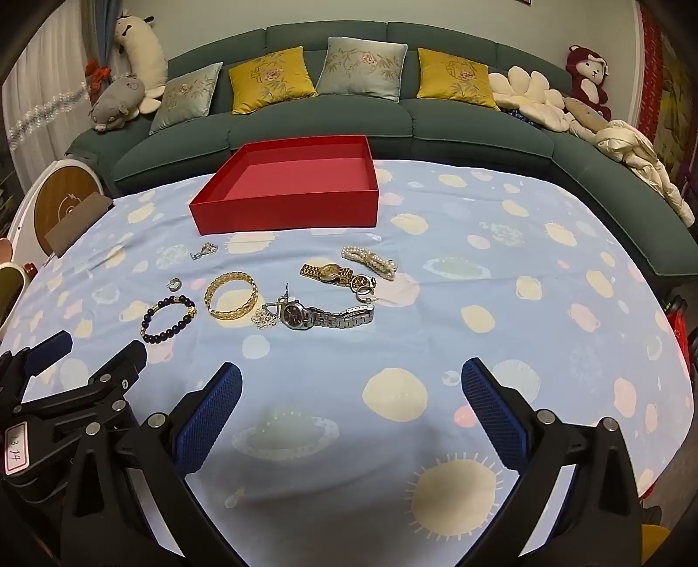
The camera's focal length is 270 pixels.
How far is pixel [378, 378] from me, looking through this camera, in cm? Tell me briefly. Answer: Along the camera's viewing axis, pixel [378, 378] is 19.2 centimetres out.
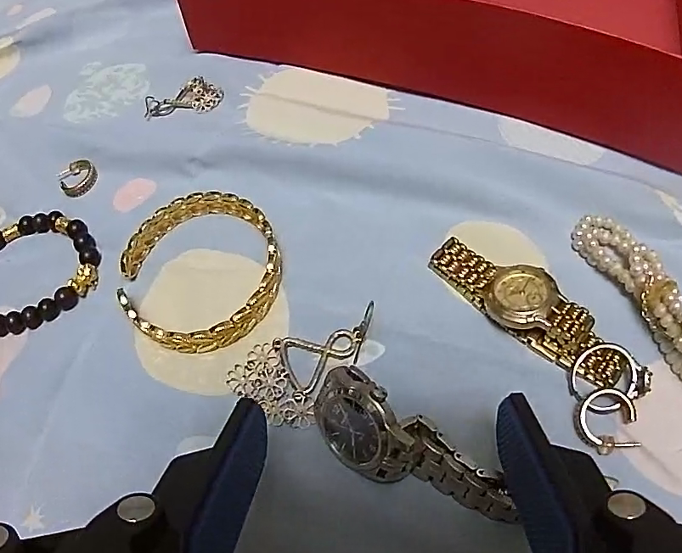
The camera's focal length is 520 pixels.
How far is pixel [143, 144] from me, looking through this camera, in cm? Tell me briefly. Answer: Along the camera's viewing axis, pixel [143, 144] is 20.9 centimetres out.
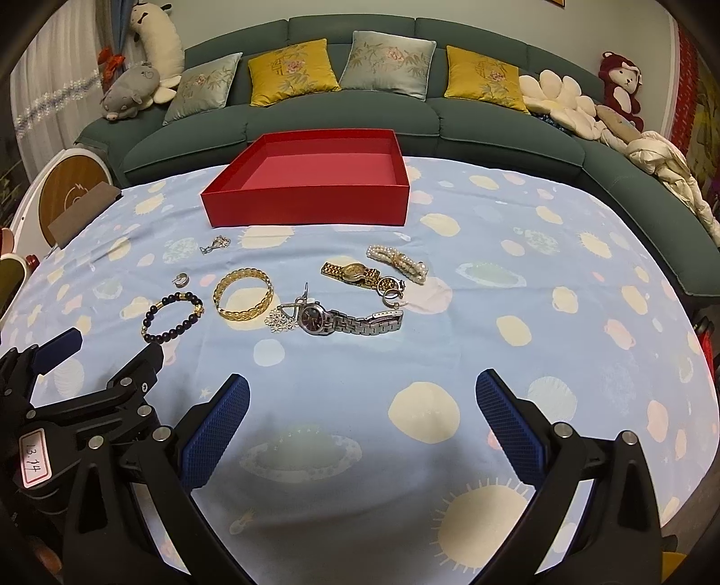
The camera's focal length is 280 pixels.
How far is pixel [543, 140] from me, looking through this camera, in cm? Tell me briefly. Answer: Along the camera's viewing axis, pixel [543, 140] is 79.5 centimetres out.
